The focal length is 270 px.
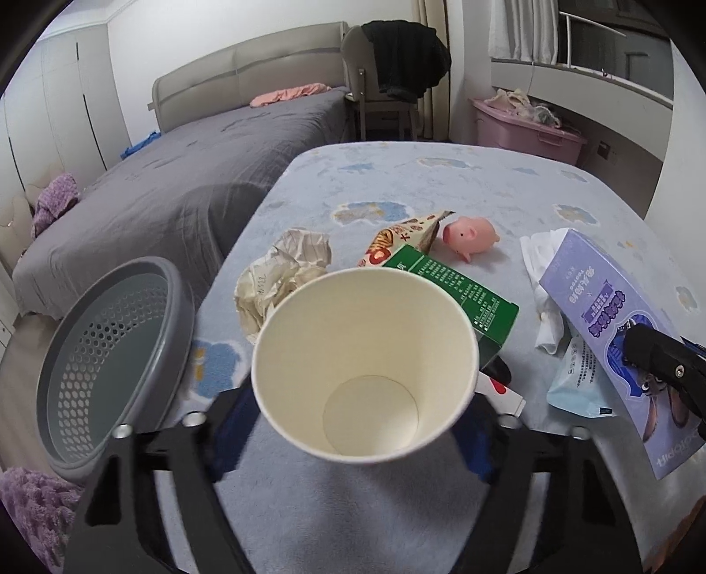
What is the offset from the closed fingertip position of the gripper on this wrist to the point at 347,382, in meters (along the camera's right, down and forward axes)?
(-0.003, 0.014, 0.017)

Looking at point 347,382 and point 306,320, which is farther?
point 347,382

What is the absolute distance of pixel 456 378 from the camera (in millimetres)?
85

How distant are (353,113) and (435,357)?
168.1 centimetres

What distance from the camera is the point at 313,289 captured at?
103 millimetres

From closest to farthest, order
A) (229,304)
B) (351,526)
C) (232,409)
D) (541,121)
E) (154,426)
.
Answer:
(232,409) → (351,526) → (154,426) → (229,304) → (541,121)

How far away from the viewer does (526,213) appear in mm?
276

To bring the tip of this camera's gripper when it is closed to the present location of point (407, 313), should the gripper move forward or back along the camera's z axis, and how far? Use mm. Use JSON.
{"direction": "back", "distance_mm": 19}

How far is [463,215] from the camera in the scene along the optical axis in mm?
276

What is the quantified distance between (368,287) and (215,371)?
131 mm

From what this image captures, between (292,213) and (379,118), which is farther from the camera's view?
(379,118)

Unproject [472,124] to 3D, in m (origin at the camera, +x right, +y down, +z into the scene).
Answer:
(0.724, -1.044, 1.295)

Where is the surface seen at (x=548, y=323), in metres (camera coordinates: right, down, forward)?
(0.137, 0.020, 0.154)

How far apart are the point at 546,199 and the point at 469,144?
4.855 ft

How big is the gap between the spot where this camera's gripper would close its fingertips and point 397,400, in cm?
3.5

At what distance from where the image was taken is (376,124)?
1.709m

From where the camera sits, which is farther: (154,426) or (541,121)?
(541,121)

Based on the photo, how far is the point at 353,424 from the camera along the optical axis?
0.135 metres

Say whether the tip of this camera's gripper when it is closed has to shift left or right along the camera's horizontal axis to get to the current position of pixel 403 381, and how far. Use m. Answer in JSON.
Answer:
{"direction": "right", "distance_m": 0.027}

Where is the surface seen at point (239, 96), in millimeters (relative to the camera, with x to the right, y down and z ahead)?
(-944, -1653, 1647)

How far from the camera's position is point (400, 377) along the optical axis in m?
0.141

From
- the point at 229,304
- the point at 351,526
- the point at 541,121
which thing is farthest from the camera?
the point at 541,121

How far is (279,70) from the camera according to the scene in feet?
4.958

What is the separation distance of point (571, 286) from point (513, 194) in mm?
259

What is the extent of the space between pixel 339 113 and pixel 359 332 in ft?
4.538

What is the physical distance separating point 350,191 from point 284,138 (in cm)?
31.4

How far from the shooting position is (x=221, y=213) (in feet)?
1.121
